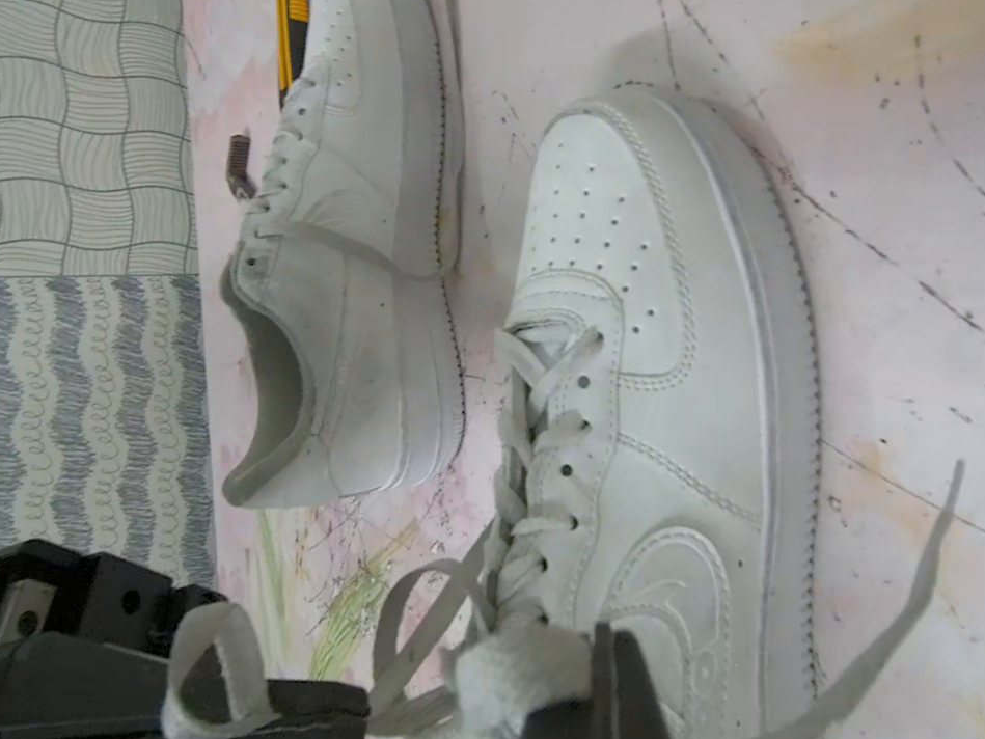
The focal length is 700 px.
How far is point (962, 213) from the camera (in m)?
0.20
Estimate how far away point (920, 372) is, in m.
0.21
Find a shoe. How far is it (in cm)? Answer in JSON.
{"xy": [334, 291], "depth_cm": 34.5}
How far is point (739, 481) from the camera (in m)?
0.21
